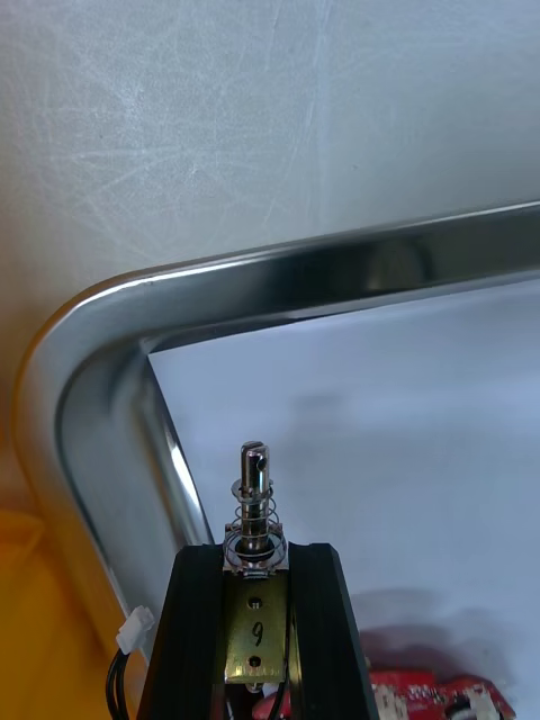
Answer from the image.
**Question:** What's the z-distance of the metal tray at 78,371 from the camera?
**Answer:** 93 mm.

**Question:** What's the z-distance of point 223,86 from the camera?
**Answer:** 95 mm.

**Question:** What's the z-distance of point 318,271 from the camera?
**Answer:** 83 mm.

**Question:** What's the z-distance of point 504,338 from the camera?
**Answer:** 111 mm.

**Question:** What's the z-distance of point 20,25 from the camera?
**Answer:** 93 mm.

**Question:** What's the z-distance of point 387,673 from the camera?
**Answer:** 137 mm.

